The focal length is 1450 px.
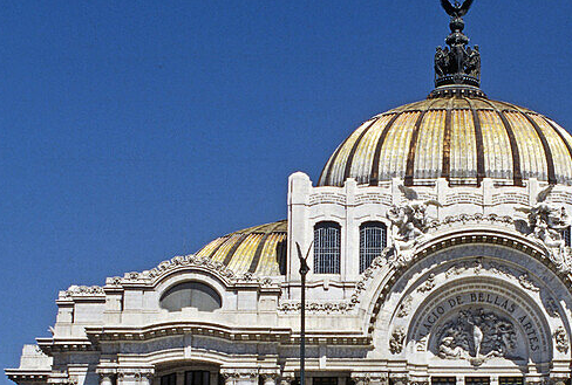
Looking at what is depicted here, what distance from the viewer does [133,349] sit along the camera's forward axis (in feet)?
247

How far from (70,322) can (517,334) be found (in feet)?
79.8

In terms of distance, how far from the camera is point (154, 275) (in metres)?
77.2

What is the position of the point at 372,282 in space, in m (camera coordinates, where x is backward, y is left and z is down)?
(-76.17, -4.53, 4.75)

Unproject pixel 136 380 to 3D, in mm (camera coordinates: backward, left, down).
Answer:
(-74929, 7679, 9717)

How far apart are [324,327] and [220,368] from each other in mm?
5881

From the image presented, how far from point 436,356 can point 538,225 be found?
9039 mm

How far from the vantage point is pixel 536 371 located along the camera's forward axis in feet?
251

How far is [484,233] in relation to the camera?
75.8 meters

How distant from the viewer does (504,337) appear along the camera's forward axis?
77.8m

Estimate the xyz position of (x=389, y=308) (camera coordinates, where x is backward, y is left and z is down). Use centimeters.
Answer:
(-7640, -548, 614)

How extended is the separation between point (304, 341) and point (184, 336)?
25.2 feet

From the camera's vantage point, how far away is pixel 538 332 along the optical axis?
7678 centimetres

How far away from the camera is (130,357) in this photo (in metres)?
75.2

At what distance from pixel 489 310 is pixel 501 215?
521 centimetres

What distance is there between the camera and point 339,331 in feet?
249

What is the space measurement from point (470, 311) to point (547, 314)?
175 inches

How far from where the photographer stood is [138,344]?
75.3m
